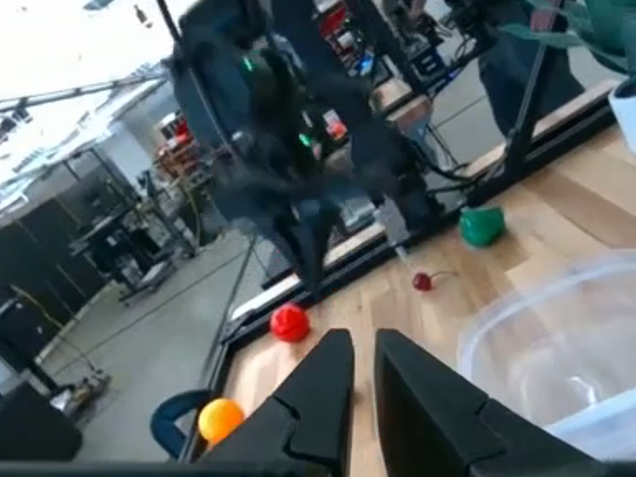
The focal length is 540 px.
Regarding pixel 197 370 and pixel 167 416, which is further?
pixel 197 370

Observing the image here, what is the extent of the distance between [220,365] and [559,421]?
53.5cm

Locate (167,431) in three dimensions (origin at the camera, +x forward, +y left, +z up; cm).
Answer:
(68.5, 19.6, -25.2)

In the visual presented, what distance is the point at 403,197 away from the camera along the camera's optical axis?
0.761m

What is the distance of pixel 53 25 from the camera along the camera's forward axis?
4.474 m

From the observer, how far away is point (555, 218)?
1.958 ft

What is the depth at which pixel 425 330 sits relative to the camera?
56.5 cm

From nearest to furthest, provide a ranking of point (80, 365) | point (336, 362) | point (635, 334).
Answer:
point (336, 362), point (635, 334), point (80, 365)

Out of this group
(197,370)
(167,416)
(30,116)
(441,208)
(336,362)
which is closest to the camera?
(336,362)

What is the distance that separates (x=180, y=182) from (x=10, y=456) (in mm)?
2772

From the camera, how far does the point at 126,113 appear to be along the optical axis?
16.109ft

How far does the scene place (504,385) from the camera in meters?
0.417

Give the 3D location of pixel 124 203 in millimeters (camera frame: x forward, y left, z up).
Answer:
(4956, 1780, 315)

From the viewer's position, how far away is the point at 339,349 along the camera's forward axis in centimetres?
9.3

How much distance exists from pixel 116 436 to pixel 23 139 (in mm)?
2851

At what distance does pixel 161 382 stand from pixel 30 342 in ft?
3.835

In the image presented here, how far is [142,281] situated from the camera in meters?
5.019

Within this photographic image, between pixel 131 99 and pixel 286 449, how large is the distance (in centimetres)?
530.2

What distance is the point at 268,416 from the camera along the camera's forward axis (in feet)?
0.223

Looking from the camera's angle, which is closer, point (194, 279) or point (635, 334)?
point (635, 334)

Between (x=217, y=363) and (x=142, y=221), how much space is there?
447.8 cm

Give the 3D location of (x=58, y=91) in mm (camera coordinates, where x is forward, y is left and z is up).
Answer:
(4772, 2286, 1291)

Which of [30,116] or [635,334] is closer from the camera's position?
[635,334]
